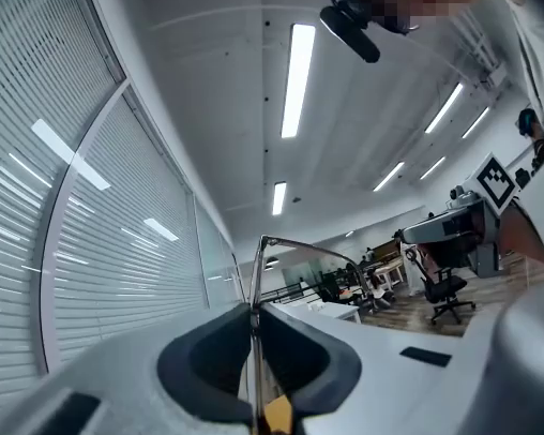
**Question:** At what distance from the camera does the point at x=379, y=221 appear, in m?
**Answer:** The range from the camera to the point at x=379, y=221 is 5.18 meters.

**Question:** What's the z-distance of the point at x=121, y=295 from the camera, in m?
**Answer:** From where the picture was taken, the point at x=121, y=295 is about 0.34 meters away.

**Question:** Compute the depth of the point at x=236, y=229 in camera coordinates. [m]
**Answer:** The point at x=236, y=229 appears at a camera distance of 4.85 meters.

